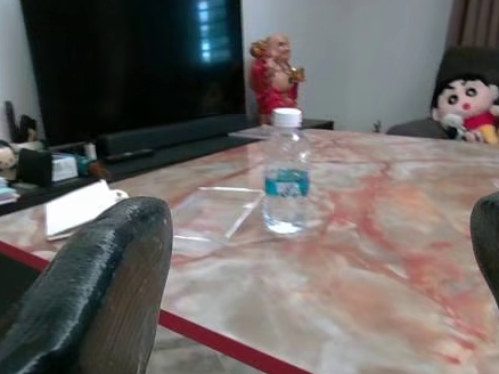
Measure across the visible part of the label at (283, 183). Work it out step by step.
Actual size: about 4.8 cm
Edge pixels: (264, 183), (309, 183)
Apparent size = 309 - 264 = 45 px
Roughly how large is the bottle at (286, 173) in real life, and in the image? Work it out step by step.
Actual size: about 13.4 cm
Edge pixels: (285, 234), (288, 109)
Apparent size = sqrt((288 - 285)^2 + (234 - 109)^2) = 125 px
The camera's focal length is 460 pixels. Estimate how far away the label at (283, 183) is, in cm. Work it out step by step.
Distance = focal length * actual size / apparent size = 460 * 4.8 / 45 = 49.1 cm
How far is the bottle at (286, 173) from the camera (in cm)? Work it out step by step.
Distance = focal length * actual size / apparent size = 460 * 13.4 / 125 = 49.3 cm
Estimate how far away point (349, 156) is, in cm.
88.7
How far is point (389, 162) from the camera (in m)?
0.83
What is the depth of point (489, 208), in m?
0.10
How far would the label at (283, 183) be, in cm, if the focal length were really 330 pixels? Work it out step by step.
Distance = focal length * actual size / apparent size = 330 * 4.8 / 45 = 35.2 cm
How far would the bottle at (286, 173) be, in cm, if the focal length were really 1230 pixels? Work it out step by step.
Distance = focal length * actual size / apparent size = 1230 * 13.4 / 125 = 131.9 cm
